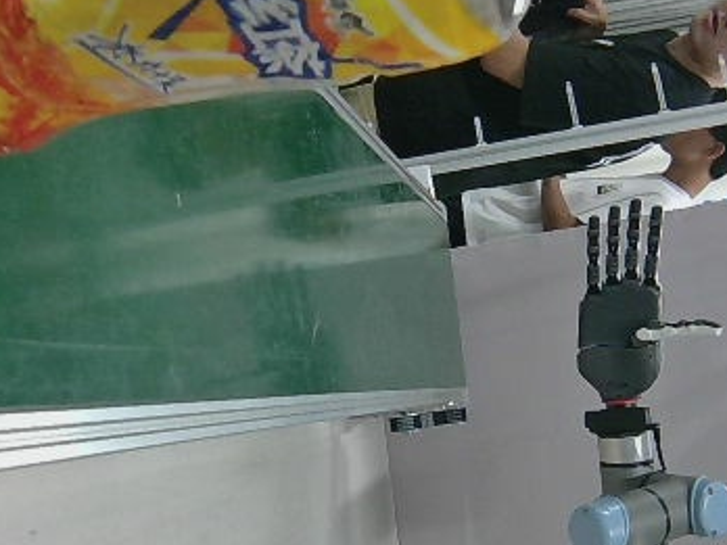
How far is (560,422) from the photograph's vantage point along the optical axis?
1.618 meters

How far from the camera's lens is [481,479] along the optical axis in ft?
5.356

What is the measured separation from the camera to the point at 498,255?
5.592 ft

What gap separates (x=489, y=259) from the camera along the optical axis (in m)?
1.707

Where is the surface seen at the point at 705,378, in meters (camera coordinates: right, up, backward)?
(0.565, -0.176, -1.567)

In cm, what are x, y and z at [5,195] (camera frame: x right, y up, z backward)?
(-12.3, 2.6, -33.9)

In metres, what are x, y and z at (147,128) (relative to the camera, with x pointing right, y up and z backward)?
(-0.099, 0.065, -0.453)

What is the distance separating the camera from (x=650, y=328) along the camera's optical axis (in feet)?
3.364

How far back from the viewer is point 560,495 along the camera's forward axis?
5.230 feet

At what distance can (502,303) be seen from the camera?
1.683 m

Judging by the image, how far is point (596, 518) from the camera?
0.979m

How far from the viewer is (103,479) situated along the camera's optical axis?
2.473 feet
